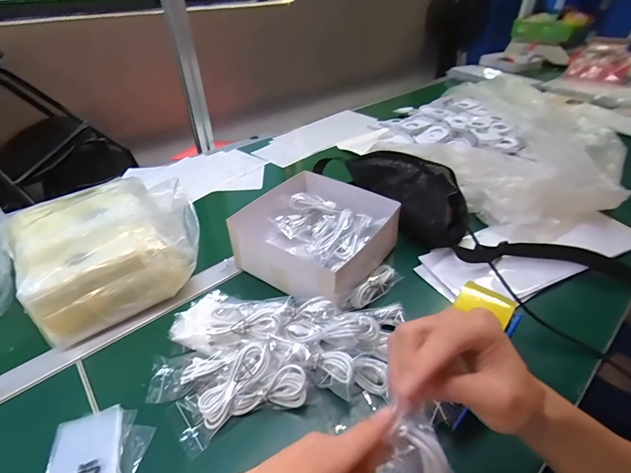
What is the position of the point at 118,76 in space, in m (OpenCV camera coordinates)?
(-0.685, -0.558, 1.179)

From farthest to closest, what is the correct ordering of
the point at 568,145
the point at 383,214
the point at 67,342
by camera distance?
the point at 568,145 → the point at 383,214 → the point at 67,342

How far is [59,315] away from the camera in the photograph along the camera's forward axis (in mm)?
424

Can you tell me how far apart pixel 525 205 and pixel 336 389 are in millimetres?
498

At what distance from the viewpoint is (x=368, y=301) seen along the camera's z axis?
1.614ft

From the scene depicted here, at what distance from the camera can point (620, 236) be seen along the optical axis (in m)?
0.603

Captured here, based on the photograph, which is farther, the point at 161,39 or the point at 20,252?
the point at 161,39

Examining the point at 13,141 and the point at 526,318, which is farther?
the point at 13,141

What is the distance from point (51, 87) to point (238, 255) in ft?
3.614

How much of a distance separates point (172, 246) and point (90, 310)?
0.423 feet

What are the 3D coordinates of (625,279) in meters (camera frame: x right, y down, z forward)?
(0.482, 0.067, 0.526)

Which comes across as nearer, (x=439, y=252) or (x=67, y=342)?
(x=67, y=342)

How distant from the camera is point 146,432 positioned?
36.8cm

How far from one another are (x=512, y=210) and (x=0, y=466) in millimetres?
857

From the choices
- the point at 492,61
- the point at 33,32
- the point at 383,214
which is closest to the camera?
the point at 383,214

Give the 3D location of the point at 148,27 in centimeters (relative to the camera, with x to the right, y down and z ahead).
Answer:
(-54.2, -67.9, 109.9)

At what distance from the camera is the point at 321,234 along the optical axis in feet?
1.849

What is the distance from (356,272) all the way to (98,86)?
3.965ft

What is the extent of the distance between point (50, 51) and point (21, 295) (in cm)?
108.3

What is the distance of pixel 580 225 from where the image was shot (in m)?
0.617

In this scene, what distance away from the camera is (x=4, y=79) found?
1110 millimetres

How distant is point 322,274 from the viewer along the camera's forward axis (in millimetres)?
448

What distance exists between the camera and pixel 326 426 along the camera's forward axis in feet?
1.225
